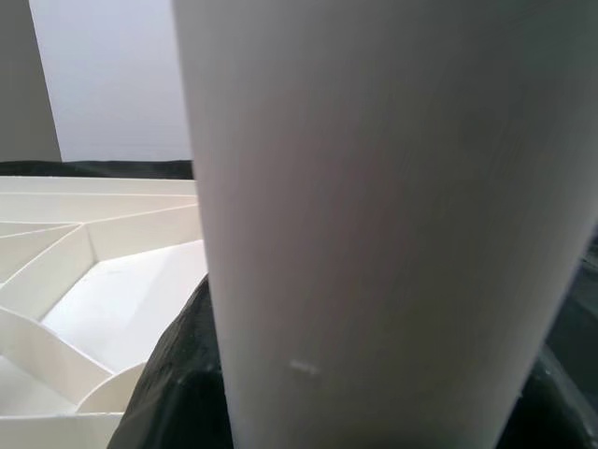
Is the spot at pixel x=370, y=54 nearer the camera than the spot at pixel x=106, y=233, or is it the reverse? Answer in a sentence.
Of the spot at pixel x=370, y=54 and the spot at pixel x=106, y=233, the lower depth value goes to the spot at pixel x=370, y=54.
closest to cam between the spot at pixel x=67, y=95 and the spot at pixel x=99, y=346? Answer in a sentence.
Between the spot at pixel x=67, y=95 and the spot at pixel x=99, y=346, the one more in the foreground is the spot at pixel x=99, y=346.
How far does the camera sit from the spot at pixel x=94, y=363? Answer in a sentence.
In this image, the depth of the spot at pixel x=94, y=363 is roughly 0.169 m.
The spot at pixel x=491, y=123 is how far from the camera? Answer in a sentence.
The distance between the lens and the spot at pixel x=491, y=123 is 0.040 m.
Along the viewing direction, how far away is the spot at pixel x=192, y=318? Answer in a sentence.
The spot at pixel x=192, y=318 appears at a camera distance of 0.064 m.
